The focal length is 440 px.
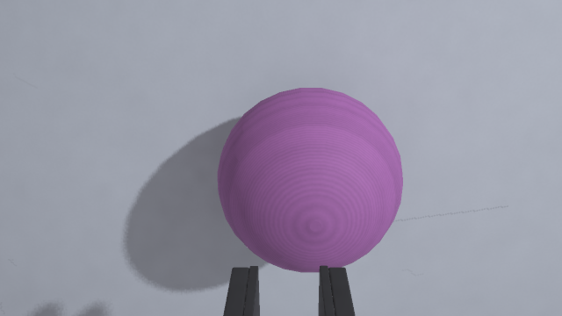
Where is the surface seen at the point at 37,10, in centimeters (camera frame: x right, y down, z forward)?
(-8.1, -4.9, 14.7)

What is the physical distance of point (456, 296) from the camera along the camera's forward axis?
0.627 ft

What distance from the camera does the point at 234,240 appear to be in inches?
7.10

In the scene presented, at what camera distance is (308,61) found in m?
0.153

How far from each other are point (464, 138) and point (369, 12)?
5.9 centimetres

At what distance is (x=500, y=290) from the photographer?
0.190m

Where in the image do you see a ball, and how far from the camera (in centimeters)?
[310, 179], 11.0 centimeters

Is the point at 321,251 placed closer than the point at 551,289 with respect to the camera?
Yes

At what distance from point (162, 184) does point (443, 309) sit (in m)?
0.132

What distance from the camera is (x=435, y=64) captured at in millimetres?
153

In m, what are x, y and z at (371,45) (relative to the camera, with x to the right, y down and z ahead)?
(0.031, -0.038, 0.151)

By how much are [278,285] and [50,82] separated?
4.67 inches

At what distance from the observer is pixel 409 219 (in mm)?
177

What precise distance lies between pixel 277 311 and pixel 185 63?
11.2cm

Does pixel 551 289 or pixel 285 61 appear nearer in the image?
pixel 285 61

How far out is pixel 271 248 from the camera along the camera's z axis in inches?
4.71

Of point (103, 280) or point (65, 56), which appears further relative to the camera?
point (103, 280)

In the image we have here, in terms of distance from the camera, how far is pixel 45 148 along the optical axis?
0.165 metres
